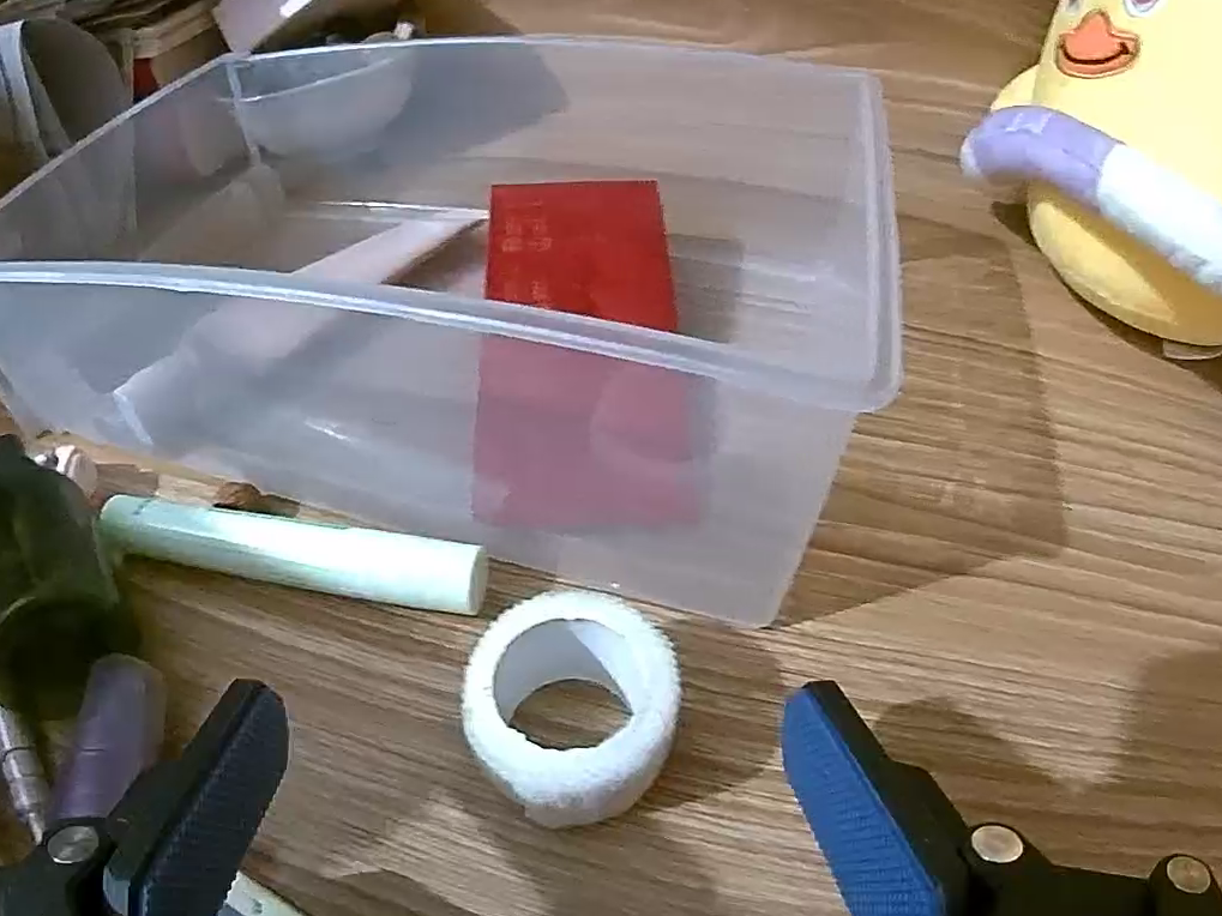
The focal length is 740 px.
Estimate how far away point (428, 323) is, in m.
0.116
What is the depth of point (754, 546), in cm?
13.4
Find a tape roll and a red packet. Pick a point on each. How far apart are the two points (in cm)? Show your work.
Tape roll: at (554, 638), depth ≈ 13.6 cm
Red packet: at (581, 438), depth ≈ 12.7 cm
Difference in the image plane ≈ 3.6 cm
Depth difference = 13.6 - 12.7 = 0.9 cm
Total distance = sqrt(difference in the image plane^2 + depth difference^2) = sqrt(3.6^2 + 0.9^2) = 3.7 cm
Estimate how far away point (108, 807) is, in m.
0.111
